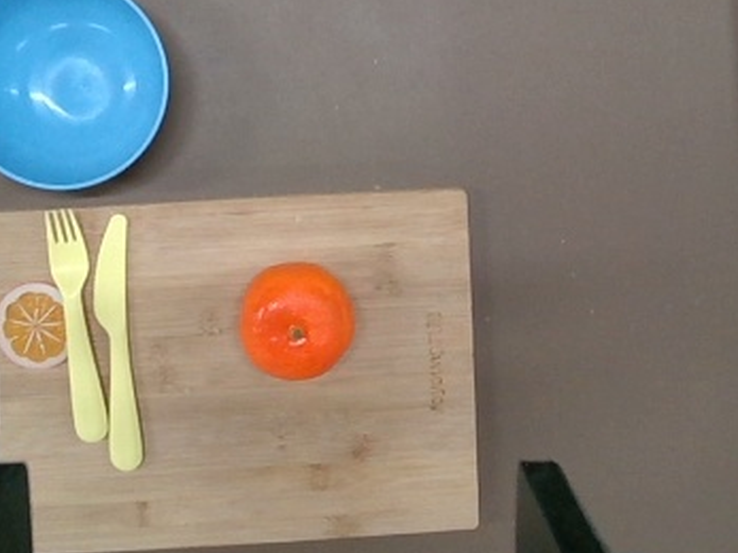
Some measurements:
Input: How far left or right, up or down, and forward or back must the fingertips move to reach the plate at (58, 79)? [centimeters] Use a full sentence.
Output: In the end effector's own frame, reaching the plate at (58, 79) takes a move of 17.1 centimetres to the left, 8.8 centimetres up and 39.8 centimetres forward.
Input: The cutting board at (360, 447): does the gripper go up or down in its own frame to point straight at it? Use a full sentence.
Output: In the gripper frame, the vertical direction toward the cutting board at (360, 447) is down.
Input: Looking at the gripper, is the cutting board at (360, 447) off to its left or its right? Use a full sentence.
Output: The lateral correction needed for the cutting board at (360, 447) is to the right.
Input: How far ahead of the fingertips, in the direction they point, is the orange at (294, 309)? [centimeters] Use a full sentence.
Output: The forward distance from the fingertips along the tool axis to the orange at (294, 309) is 34.3 centimetres.
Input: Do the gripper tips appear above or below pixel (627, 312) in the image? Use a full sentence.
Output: In the image, the gripper tips are below pixel (627, 312).
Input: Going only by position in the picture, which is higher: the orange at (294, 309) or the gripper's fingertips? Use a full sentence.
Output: The orange at (294, 309) is higher in the picture.
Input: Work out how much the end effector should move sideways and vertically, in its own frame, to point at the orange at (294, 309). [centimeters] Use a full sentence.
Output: The alignment correction needed for the orange at (294, 309) in the tool frame is 1.1 centimetres to the left and 5.5 centimetres down.
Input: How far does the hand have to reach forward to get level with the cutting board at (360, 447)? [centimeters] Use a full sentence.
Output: Along the gripper's pointing direction, the cutting board at (360, 447) lies ahead of the fingertips by 38.7 centimetres.
